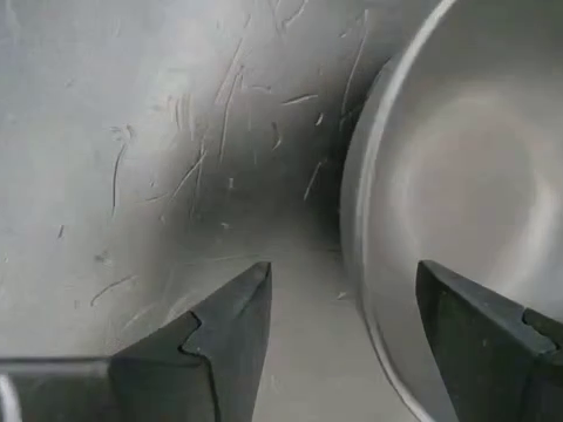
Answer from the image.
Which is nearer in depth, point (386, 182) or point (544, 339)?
point (544, 339)
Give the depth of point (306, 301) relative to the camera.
roughly 17.1 cm
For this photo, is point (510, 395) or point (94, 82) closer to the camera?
point (510, 395)
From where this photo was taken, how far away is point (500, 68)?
roughly 14.1 cm
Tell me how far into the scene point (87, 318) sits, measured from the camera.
roughly 15.6 cm
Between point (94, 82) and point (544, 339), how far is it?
roughly 15.7 cm
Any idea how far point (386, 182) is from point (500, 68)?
roughly 6.2 cm
